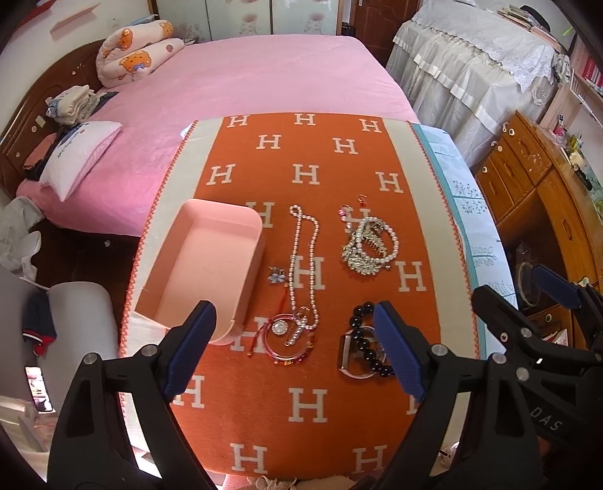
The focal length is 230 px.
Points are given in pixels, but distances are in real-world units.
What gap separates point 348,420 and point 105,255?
58.41 inches

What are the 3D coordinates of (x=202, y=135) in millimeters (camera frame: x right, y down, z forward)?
(-215, -236, 467)

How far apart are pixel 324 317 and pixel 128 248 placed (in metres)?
1.284

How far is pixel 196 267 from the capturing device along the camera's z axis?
31.9 centimetres

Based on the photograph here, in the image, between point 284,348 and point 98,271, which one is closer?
point 284,348

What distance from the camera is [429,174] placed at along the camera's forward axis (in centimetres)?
40.7

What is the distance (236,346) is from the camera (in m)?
0.264

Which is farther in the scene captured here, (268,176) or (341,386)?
(268,176)

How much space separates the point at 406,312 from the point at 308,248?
0.544ft

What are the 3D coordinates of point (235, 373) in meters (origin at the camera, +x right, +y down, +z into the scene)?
(-0.075, 0.166, 0.246)

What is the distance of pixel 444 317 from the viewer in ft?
0.867

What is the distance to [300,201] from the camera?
0.378 metres

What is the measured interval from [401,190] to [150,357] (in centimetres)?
42.3

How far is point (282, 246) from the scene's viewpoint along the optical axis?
33.6 centimetres

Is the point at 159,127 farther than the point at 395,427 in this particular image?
Yes

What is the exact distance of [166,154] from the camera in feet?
2.031

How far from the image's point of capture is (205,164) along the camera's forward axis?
0.425 metres

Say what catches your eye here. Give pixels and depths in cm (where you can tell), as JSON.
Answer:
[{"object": "empty pink tray", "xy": [181, 294], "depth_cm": 29.7}, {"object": "red bangle", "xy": [288, 341]}]
